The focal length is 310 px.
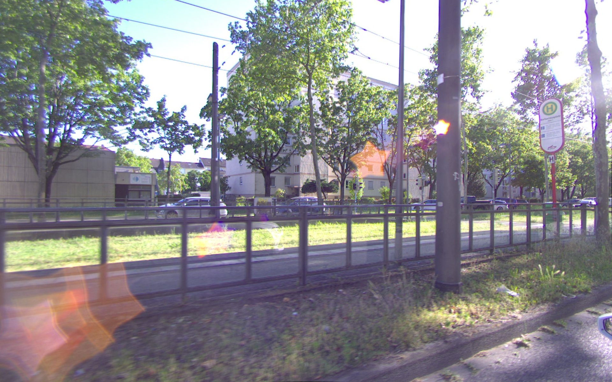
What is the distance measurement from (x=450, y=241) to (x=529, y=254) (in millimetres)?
3192

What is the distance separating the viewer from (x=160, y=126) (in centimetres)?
2595

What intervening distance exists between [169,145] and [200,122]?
7.10 m

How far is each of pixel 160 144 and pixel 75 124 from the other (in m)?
7.27

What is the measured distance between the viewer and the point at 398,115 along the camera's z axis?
5.00 meters

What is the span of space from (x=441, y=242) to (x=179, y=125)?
27284mm

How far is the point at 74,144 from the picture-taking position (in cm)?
2590

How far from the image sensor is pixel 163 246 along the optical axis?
7882mm

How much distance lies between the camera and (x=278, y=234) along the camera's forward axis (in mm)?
10175

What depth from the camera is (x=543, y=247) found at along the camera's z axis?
6719mm

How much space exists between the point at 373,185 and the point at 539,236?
46932 millimetres

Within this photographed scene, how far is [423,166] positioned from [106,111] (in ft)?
113

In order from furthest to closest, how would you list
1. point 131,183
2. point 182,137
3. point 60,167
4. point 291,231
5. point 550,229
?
point 131,183 → point 60,167 → point 182,137 → point 291,231 → point 550,229

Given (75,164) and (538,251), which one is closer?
(538,251)

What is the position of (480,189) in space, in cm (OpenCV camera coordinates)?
(3342, -68, 6098)

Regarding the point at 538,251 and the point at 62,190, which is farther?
the point at 62,190

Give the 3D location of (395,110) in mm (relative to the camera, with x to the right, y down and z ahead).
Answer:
(1404, -1278, 5039)

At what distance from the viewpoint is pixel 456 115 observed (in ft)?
13.6

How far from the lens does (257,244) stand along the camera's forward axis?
8190 millimetres

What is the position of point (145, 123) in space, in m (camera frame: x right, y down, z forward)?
(-14.17, -5.82, 27.37)

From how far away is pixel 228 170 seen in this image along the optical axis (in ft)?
164

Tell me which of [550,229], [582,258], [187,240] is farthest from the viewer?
[187,240]

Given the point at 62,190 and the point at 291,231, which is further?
the point at 62,190
